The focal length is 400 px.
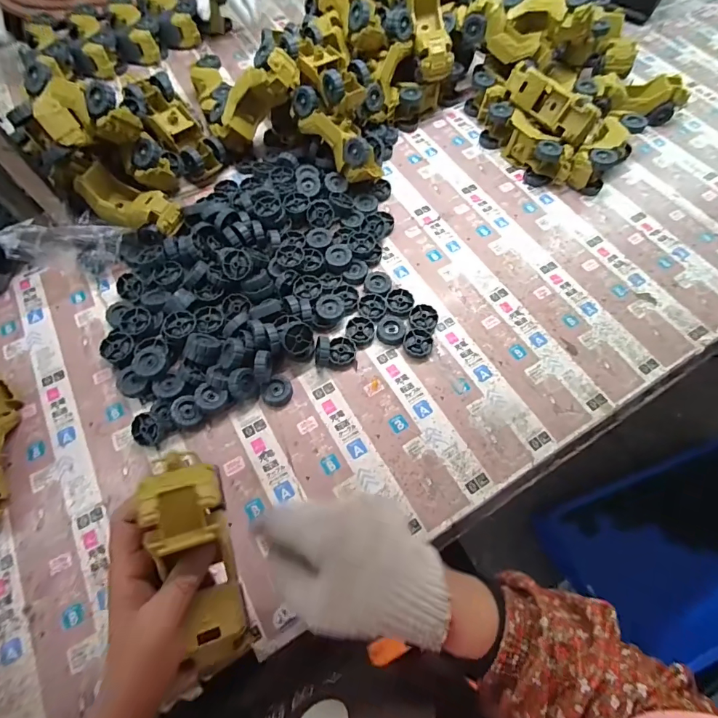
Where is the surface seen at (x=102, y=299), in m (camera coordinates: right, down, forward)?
(-0.359, -0.083, 0.566)

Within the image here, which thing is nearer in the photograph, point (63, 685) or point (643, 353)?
point (63, 685)

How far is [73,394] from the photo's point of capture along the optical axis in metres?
0.51

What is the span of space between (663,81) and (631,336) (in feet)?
1.66

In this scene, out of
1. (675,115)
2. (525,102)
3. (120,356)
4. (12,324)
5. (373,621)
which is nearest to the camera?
(373,621)

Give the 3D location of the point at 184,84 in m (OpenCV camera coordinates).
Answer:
(-0.344, -0.543, 0.801)

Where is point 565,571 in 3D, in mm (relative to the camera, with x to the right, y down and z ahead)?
(490, 506, 964)

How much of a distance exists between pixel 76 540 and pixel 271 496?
0.21 meters

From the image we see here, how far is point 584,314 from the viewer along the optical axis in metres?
0.56

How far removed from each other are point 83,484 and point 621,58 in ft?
3.60

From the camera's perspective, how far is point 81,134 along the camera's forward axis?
1.642 ft

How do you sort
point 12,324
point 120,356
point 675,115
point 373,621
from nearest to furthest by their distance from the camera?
point 373,621, point 120,356, point 12,324, point 675,115

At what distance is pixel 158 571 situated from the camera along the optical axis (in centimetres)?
30.5

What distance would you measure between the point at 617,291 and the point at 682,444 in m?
0.80

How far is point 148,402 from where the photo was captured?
1.645 feet

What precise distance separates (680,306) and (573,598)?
1.465 feet

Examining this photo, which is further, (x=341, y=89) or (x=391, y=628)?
(x=341, y=89)

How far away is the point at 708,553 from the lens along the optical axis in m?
1.07

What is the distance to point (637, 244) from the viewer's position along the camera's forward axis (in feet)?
2.02

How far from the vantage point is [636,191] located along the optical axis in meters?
0.66

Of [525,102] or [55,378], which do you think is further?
[525,102]

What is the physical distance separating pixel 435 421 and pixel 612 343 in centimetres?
27.1

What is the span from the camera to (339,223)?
0.63 metres
